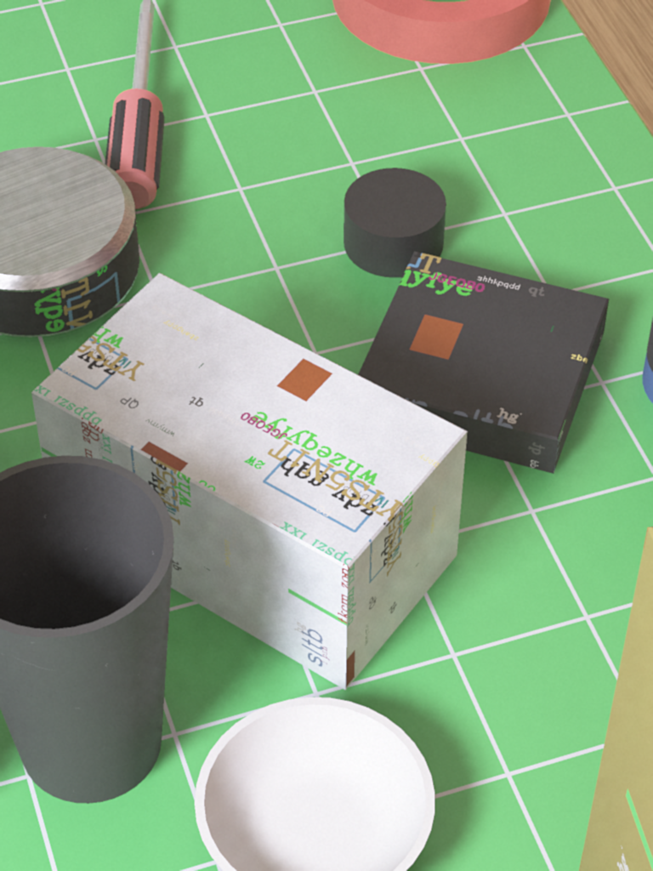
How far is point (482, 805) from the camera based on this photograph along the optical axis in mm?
681

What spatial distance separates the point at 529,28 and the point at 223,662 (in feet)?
1.240

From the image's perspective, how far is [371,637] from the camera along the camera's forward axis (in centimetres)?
70.8

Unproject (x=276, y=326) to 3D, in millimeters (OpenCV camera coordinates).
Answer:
(-20, -45, 827)

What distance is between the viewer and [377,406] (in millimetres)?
702

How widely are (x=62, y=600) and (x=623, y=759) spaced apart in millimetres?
206

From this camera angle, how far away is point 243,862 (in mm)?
656

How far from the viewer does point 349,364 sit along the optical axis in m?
0.813

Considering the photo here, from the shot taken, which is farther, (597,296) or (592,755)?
(597,296)

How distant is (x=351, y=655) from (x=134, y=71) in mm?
336

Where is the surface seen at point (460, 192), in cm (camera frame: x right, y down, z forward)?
(5.9, -10.6, 88.0)

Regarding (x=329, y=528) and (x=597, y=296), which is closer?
(x=329, y=528)

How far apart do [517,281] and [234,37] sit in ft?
0.724

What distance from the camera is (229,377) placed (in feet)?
2.331

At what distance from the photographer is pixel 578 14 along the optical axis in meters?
1.538

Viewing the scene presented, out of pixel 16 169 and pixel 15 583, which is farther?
pixel 16 169

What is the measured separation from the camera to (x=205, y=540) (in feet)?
2.298
